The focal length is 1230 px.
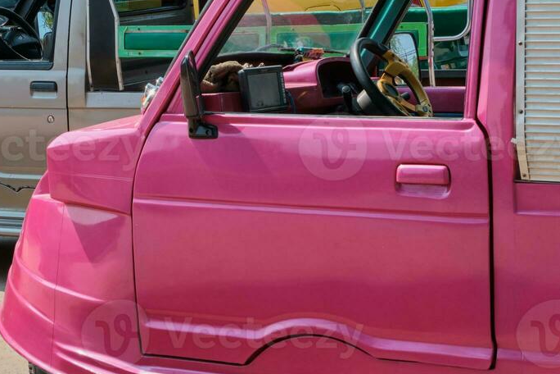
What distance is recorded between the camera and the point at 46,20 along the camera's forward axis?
7.53m

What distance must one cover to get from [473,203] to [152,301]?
3.86ft

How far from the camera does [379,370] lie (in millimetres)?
3820

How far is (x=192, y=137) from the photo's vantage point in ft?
13.5

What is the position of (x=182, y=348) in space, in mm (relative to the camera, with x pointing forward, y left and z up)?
(4138, 330, -543)

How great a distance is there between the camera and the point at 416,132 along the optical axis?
3.78 m

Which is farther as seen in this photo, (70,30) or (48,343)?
(70,30)

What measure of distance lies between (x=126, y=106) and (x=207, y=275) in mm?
2966

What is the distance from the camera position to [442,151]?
12.1 feet

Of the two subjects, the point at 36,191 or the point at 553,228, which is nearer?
the point at 553,228

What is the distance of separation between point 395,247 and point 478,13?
74 cm

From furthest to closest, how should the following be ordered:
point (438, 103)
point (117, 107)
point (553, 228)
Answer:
1. point (117, 107)
2. point (438, 103)
3. point (553, 228)

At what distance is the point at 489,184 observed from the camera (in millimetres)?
3642

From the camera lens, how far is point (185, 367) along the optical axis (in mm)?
4136

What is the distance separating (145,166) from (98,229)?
305 mm

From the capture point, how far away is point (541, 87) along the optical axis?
11.8 ft

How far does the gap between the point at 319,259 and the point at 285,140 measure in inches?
15.8

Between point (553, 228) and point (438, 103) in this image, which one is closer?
point (553, 228)

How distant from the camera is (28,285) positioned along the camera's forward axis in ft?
15.0

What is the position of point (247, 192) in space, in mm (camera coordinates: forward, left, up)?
(3971, 105, -17)

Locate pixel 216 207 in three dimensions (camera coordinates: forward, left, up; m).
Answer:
(4.03, 0.21, -0.07)

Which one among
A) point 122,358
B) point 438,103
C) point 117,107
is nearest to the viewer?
point 122,358

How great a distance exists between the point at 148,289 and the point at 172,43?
3.19 meters
